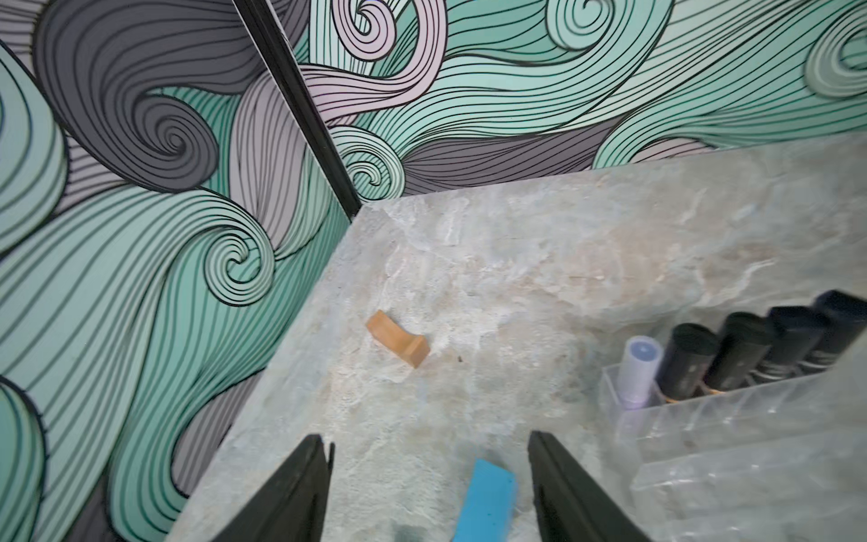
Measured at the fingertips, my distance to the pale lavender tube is 13.9cm.
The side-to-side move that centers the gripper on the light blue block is 4.0cm right.
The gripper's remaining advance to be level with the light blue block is 5.3cm.
